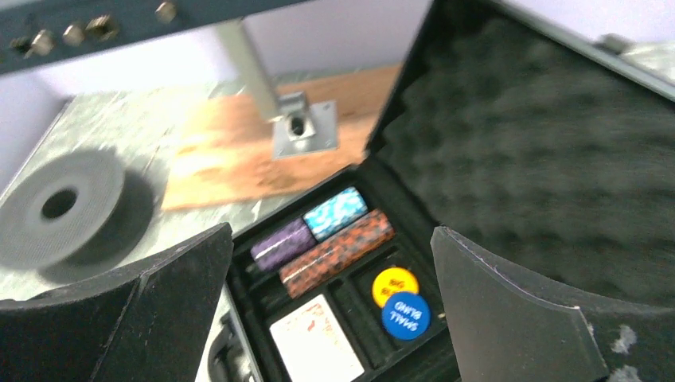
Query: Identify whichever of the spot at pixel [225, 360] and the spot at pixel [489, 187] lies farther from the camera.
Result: The spot at pixel [225, 360]
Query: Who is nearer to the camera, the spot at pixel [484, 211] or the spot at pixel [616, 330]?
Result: The spot at pixel [616, 330]
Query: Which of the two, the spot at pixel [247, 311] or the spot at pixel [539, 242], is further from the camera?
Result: The spot at pixel [247, 311]
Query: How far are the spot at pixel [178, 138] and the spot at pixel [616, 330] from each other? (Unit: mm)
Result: 653 mm
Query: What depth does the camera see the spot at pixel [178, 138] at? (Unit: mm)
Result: 603 mm
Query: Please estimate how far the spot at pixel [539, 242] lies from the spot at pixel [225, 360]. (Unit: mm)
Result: 336 mm
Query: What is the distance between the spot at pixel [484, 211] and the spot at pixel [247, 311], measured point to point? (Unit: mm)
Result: 267 mm
